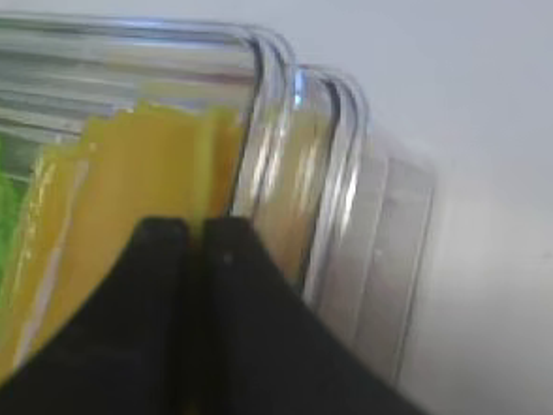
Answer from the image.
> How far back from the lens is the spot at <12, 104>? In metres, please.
0.218 metres
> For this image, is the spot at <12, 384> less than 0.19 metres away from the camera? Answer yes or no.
yes
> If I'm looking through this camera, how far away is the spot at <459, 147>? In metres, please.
0.190 metres
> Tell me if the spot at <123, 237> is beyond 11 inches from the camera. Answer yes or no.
no
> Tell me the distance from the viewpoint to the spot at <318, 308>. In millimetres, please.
155 millimetres
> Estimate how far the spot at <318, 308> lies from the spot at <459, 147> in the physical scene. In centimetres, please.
5.4 centimetres
